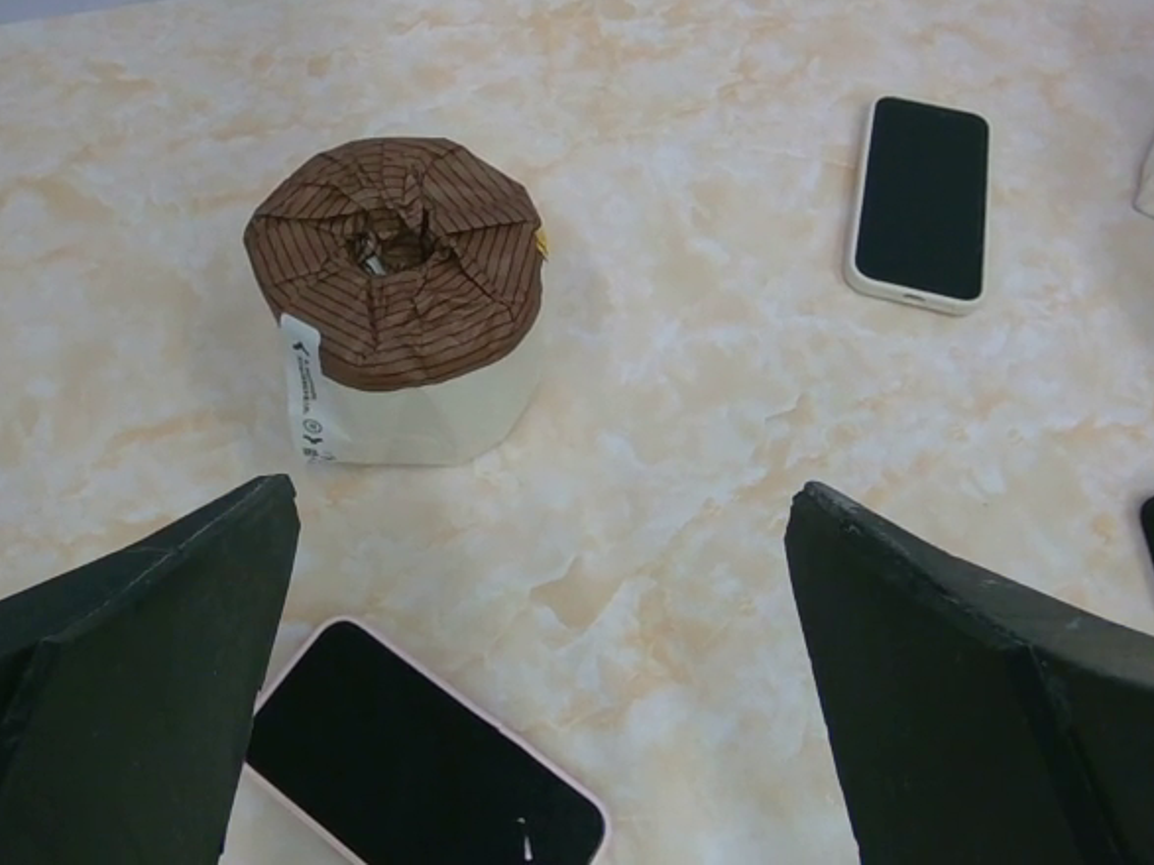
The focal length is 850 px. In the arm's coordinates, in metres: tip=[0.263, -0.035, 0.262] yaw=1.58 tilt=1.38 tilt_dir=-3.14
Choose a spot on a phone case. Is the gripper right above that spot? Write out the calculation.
Phone case: pixel (881, 289)
Where the gripper would land: (530, 722)
Error right in the image: about 0.193 m
Error up in the image: about 0.221 m
Image right, in the arm's axes = (cos(yaw), sin(yaw)) = (cos(1.58), sin(1.58)) = (-0.009, 1.000)
Image up, in the arm's axes = (-sin(yaw), cos(yaw)) = (-1.000, -0.009)
Move = error right * image right + error up * image up = 0.193 * (-0.009, 1.000) + 0.221 * (-1.000, -0.009) = (-0.223, 0.191) m
Goal = tip + move = (0.263, -0.035) + (-0.223, 0.191) = (0.040, 0.156) m
Distance to move = sqrt((-0.223)^2 + 0.191^2) = 0.294 m
Lined up (within 0.02 m)? 0.294 >= 0.02, so no
